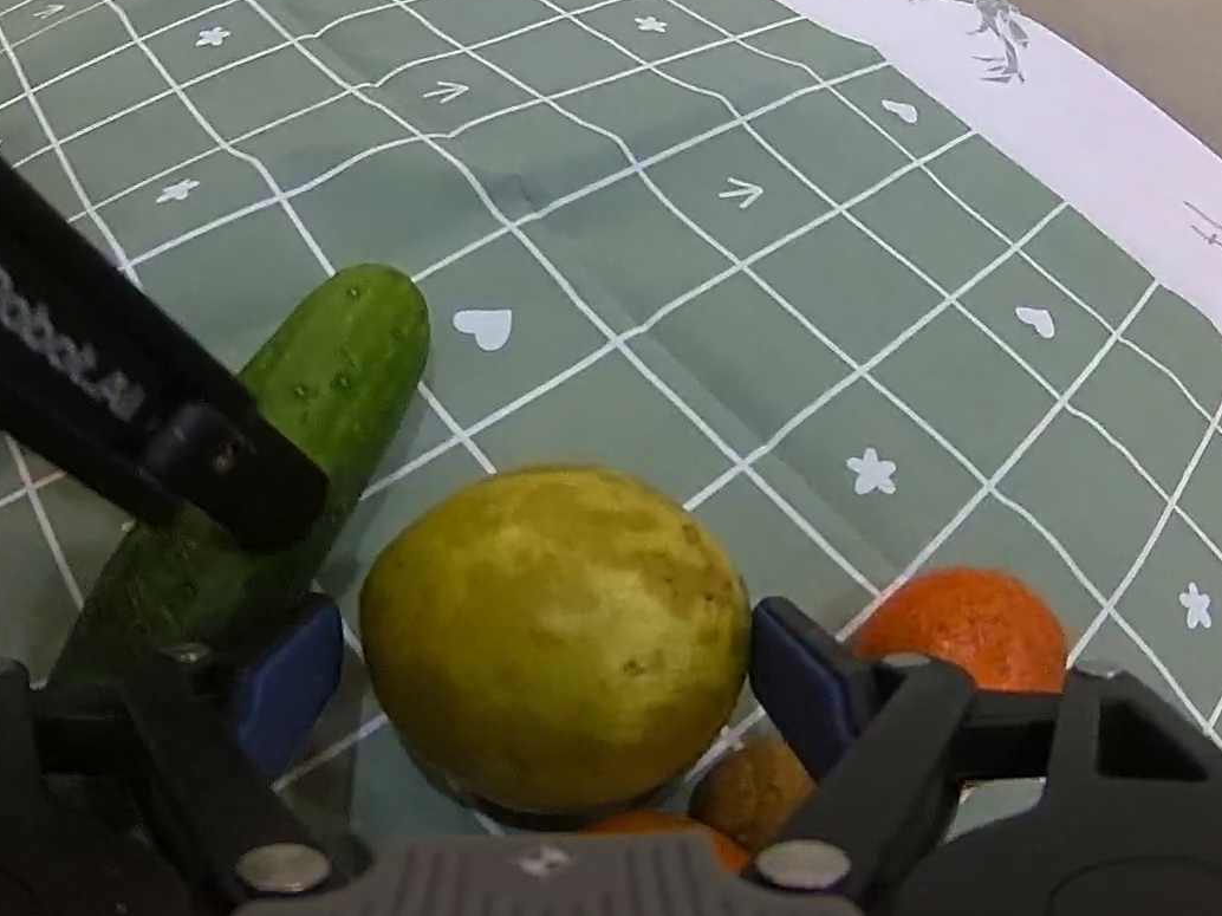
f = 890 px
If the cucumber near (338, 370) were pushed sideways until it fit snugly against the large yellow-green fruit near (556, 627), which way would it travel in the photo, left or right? right
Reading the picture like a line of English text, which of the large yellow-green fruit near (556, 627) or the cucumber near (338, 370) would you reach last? the large yellow-green fruit
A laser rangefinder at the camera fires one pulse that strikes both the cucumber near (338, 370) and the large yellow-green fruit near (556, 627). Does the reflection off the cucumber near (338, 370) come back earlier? no
